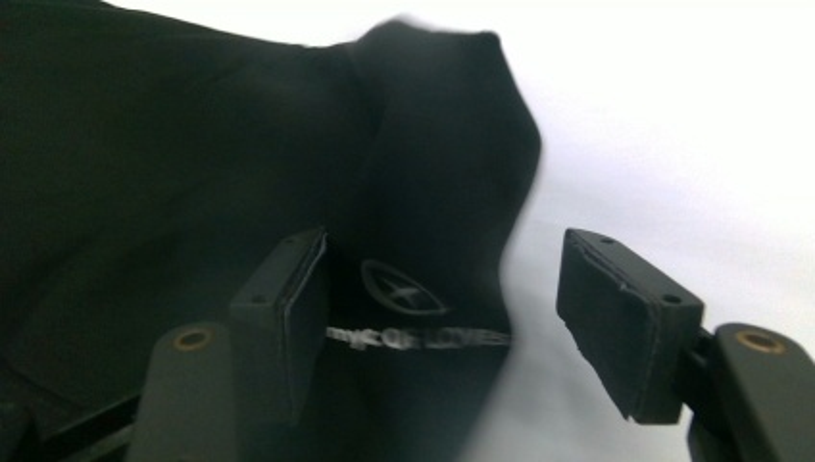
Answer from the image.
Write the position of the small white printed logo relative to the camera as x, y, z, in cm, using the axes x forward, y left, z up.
[12.6, 0.1, -1.8]
